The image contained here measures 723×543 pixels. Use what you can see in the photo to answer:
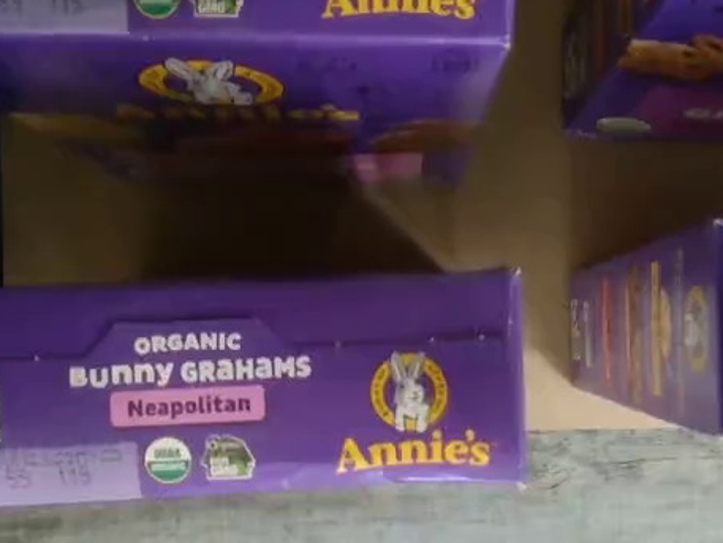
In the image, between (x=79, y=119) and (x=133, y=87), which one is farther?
(x=79, y=119)

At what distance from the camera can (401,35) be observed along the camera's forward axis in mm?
199

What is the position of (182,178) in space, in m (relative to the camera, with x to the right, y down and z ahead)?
(-0.070, -0.036, 0.375)

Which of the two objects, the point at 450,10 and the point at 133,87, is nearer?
the point at 450,10

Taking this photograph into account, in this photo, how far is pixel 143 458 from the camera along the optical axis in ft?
0.638

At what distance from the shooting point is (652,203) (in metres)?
0.391

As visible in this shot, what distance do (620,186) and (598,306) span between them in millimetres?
84

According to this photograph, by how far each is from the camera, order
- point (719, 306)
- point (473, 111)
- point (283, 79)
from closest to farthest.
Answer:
point (719, 306)
point (283, 79)
point (473, 111)

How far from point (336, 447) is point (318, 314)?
0.027m

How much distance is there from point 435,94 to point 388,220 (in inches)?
6.35

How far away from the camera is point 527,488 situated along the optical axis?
0.455 meters

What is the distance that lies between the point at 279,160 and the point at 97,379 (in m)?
0.146

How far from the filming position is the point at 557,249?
0.392 meters

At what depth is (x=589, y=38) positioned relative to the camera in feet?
1.114

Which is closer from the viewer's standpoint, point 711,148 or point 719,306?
point 719,306

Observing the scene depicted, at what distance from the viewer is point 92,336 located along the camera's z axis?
19.6 cm

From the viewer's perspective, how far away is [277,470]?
193 millimetres

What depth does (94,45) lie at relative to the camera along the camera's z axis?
0.208 metres

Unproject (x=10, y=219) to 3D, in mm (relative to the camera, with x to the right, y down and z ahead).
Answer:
(-147, -22, 404)

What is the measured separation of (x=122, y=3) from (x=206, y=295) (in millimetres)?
63

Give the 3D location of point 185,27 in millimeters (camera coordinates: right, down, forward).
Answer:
(-37, -51, 202)

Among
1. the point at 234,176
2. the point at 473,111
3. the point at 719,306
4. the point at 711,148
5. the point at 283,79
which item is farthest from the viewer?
the point at 711,148

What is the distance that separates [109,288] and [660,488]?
0.333 metres
